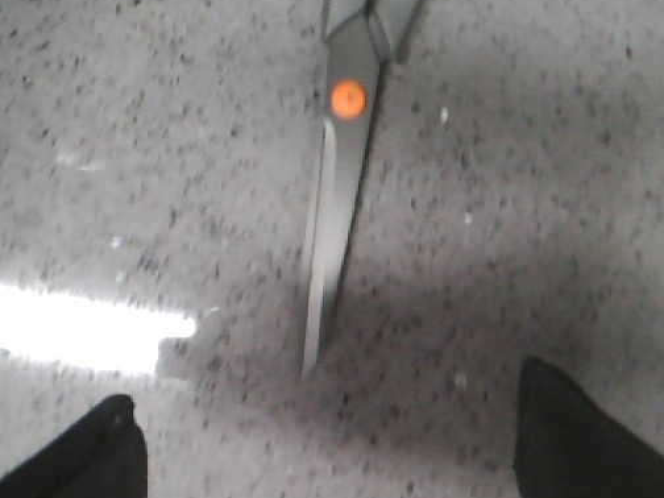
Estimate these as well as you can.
Prompt: what is distance of the surface at x=351, y=360 to the camera
In cm, please. Digits only.
Response: 19.8

Prompt: what is distance of the surface at x=598, y=88 to the camera
In cm, please. Digits only.
Response: 20.2

Prompt: what is distance of the surface at x=442, y=216 to the camera
In cm, please. Digits only.
Response: 20.0

